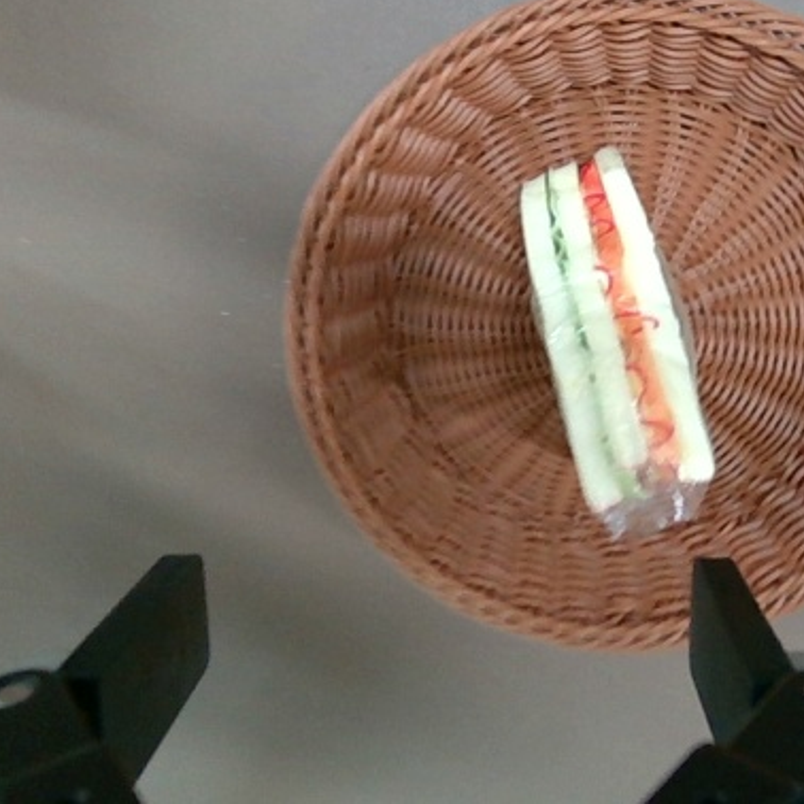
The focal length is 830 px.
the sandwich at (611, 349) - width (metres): 0.051
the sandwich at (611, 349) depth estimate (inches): 12.0
